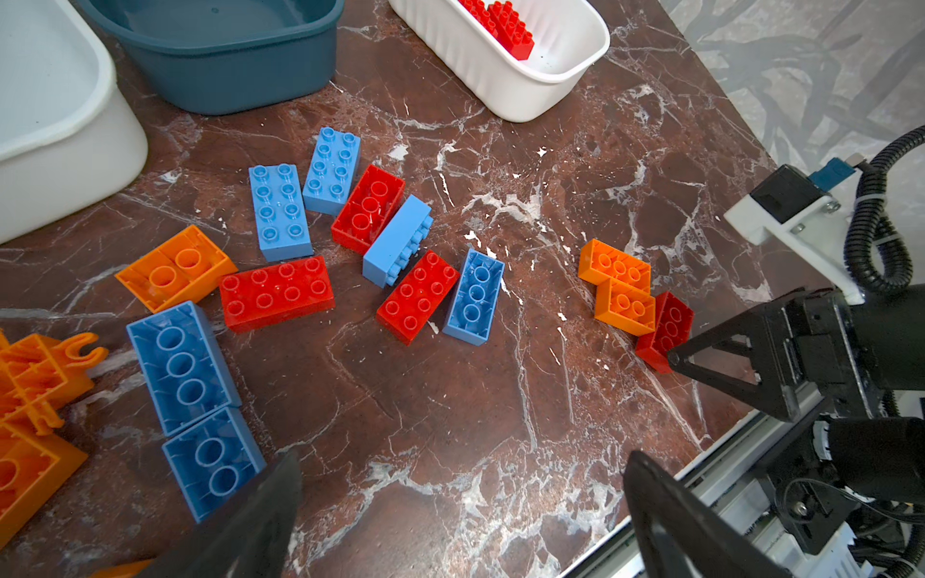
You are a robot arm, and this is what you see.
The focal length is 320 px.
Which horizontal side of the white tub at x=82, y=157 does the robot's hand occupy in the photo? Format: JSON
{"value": "right"}
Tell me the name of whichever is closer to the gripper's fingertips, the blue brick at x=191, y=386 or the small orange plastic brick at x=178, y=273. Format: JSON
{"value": "blue brick"}
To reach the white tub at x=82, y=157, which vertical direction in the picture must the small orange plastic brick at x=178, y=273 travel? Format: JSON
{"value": "up"}
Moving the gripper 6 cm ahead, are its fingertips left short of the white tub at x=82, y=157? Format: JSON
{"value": true}
